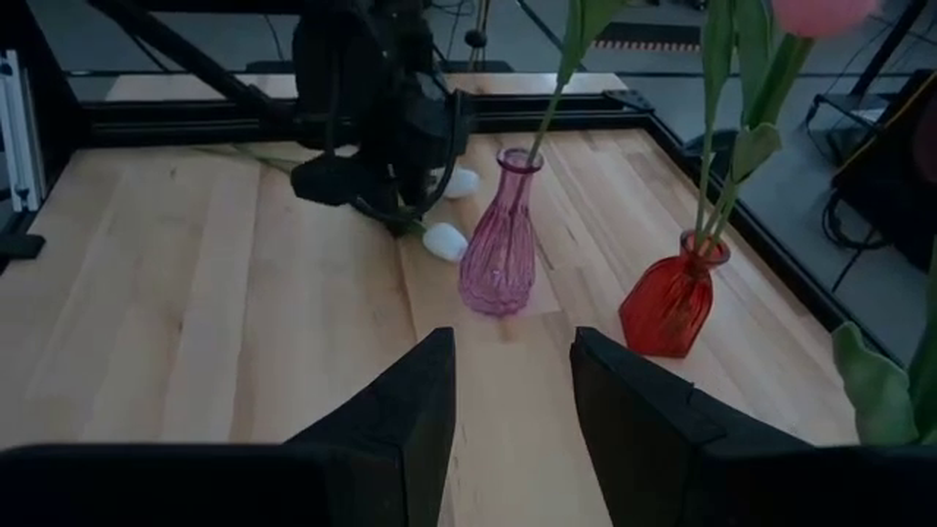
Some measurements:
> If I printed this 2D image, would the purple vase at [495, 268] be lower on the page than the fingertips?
No.
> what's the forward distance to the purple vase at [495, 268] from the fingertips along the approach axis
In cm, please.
To be level with the purple vase at [495, 268], the gripper must still advance 26.8 cm.
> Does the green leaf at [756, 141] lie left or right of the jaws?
Relative to the end effector, the green leaf at [756, 141] falls on the right.
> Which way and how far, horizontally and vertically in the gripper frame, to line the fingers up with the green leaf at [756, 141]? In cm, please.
In the gripper frame, pointing the fingers straight at the green leaf at [756, 141] calls for a shift of 12.2 cm right and 3.3 cm up.
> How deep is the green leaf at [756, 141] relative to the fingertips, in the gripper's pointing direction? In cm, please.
The approach-axis offset between the TCP and the green leaf at [756, 141] is 13.2 cm.
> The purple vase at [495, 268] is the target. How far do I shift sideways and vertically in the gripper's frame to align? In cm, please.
In gripper coordinates, pointing the fingers straight at the purple vase at [495, 268] calls for a shift of 0.7 cm right and 8.4 cm down.
